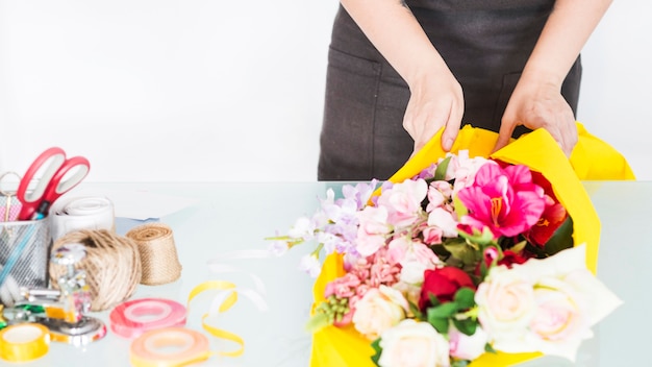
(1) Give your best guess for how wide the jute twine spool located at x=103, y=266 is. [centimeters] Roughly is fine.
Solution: My estimate is 10 centimeters.
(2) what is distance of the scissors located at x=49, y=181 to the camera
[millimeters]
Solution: The depth is 1336 millimeters.
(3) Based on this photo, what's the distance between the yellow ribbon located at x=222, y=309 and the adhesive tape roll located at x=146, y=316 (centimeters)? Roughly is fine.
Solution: About 9 centimeters.
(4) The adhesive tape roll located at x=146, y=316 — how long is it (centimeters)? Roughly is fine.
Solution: close to 9 centimeters
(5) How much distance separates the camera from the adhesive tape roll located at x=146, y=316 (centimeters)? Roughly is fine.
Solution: The adhesive tape roll located at x=146, y=316 sits about 134 centimeters away.
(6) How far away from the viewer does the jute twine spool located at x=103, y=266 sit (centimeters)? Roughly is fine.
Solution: It's about 132 centimeters away.
